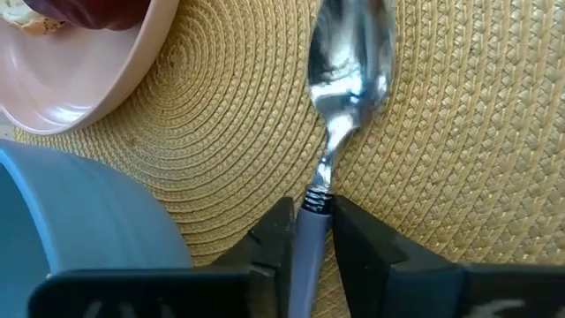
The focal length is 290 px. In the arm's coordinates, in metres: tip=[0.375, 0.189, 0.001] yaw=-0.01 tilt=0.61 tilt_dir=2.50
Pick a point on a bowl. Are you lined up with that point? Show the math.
Bowl: at (85, 221)
Going straight down, the gripper lands at: (315, 208)
Gap right in the picture ≈ -0.048 m
Gap up in the picture ≈ 0.002 m
Picture right, in the arm's axes = (cos(yaw), sin(yaw)) = (cos(-0.01), sin(-0.01)) = (1.000, -0.010)
Picture up, in the arm's axes = (-sin(yaw), cos(yaw)) = (0.010, 1.000)
Move = gap right · picture right + gap up · picture up = -0.048 · (1.000, -0.010) + 0.002 · (0.010, 1.000) = (-0.048, 0.002) m
Goal = tip + move = (0.375, 0.189) + (-0.048, 0.002) = (0.327, 0.191) m
Distance to move = √((-0.048)² + 0.002²) = 0.048 m
Lined up (within 0.02 m)? 0.048 ≥ 0.02, so no
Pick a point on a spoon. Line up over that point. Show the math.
Spoon: at (351, 45)
Going straight down, the gripper lands at: (315, 208)
Gap right in the picture ≈ 0.015 m
Gap up in the picture ≈ 0.057 m
Picture right, in the arm's axes = (cos(yaw), sin(yaw)) = (cos(-0.01), sin(-0.01)) = (1.000, -0.010)
Picture up, in the arm's axes = (-sin(yaw), cos(yaw)) = (0.010, 1.000)
Move = gap right · picture right + gap up · picture up = 0.015 · (1.000, -0.010) + 0.057 · (0.010, 1.000) = (0.016, 0.057) m
Goal = tip + move = (0.375, 0.189) + (0.016, 0.057) = (0.391, 0.246) m
Distance to move = √(0.016² + 0.057²) = 0.059 m
Lined up already (within 0.02 m)? 0.059 ≥ 0.02, so no
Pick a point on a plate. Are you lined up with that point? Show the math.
Plate: at (75, 70)
Going straight down, the gripper lands at: (315, 208)
Gap right in the picture ≈ -0.169 m
Gap up in the picture ≈ 0.076 m
Picture right, in the arm's axes = (cos(yaw), sin(yaw)) = (cos(-0.01), sin(-0.01)) = (1.000, -0.010)
Picture up, in the arm's axes = (-sin(yaw), cos(yaw)) = (0.010, 1.000)
Move = gap right · picture right + gap up · picture up = -0.169 · (1.000, -0.010) + 0.076 · (0.010, 1.000) = (-0.168, 0.078) m
Goal = tip + move = (0.375, 0.189) + (-0.168, 0.078) = (0.207, 0.267) m
Distance to move = √((-0.168)² + 0.078²) = 0.185 m
Lined up (within 0.02 m)? 0.185 ≥ 0.02, so no
